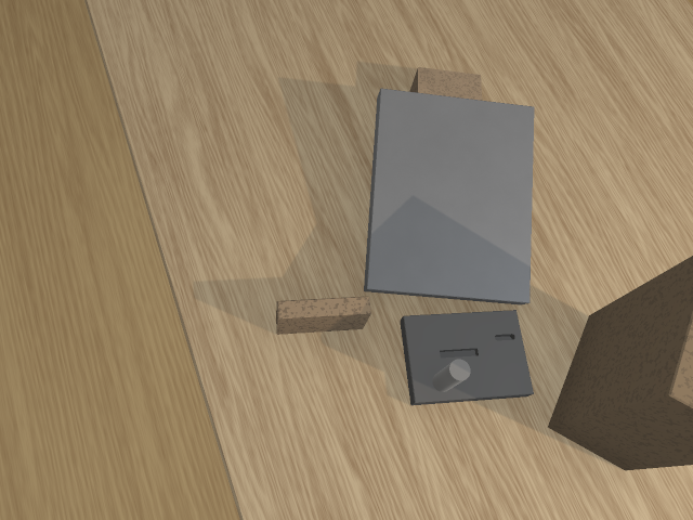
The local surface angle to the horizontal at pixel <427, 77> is 0 deg.
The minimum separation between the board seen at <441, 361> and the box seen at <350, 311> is 2.8 centimeters.
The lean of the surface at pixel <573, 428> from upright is 0 deg.
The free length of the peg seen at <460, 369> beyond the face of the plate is 4.0 centimeters.
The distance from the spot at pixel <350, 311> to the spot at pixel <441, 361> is 7.6 centimeters.
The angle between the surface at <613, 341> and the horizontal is 90 deg.
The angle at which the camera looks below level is 66 deg.
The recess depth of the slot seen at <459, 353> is 0.5 centimeters.
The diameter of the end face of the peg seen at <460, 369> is 1.3 centimeters.
